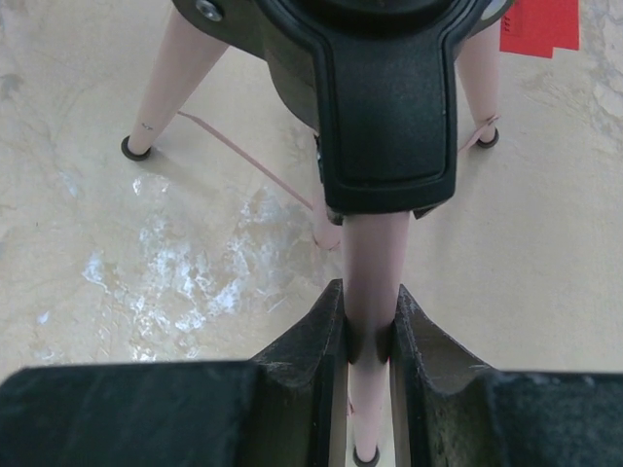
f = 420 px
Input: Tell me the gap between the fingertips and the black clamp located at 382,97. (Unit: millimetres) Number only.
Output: 88
